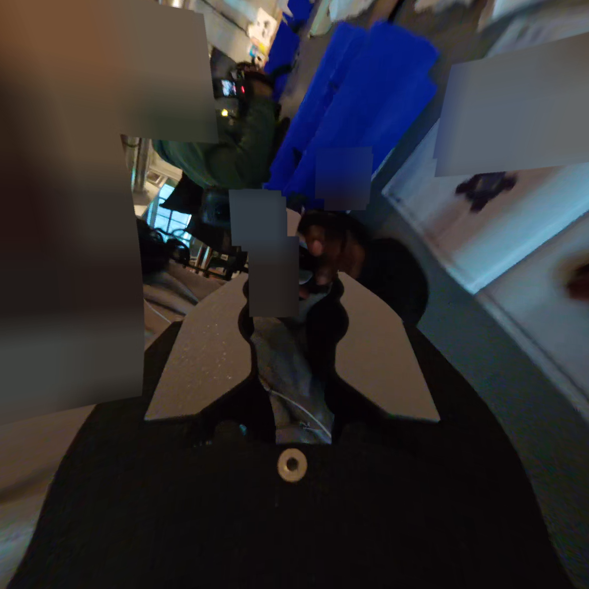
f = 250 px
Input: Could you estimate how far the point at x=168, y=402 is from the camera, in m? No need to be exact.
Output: around 0.06 metres
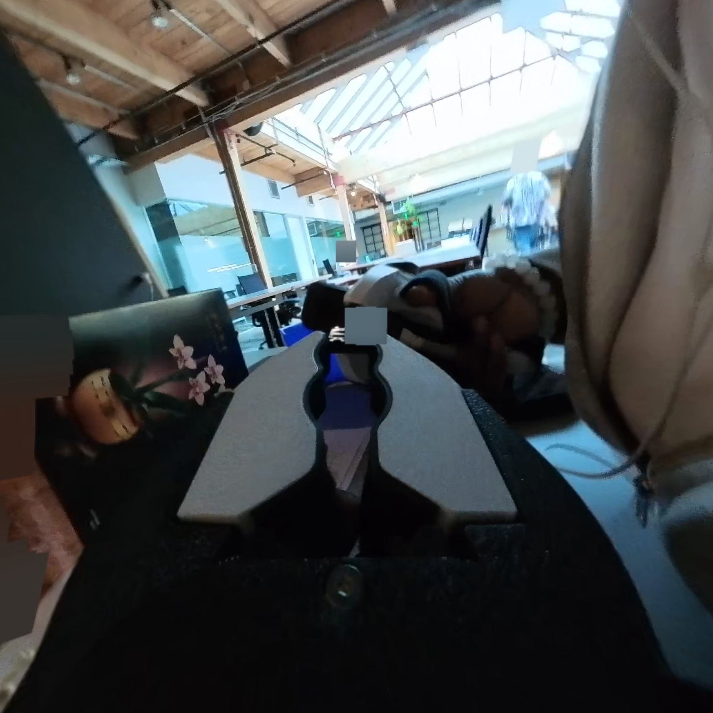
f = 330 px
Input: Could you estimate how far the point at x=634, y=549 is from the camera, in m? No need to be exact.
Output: around 0.19 metres
